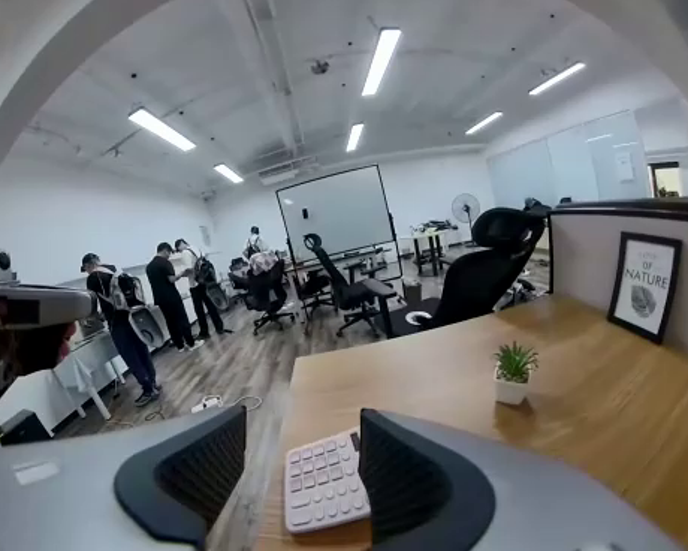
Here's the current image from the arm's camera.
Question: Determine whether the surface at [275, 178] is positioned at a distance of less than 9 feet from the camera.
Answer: nope

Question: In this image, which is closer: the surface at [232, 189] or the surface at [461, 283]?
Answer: the surface at [461, 283]

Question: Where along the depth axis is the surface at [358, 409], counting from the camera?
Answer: approx. 1.1 feet

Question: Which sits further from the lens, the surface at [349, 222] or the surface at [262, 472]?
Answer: the surface at [349, 222]

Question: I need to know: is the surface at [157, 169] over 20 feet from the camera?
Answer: nope

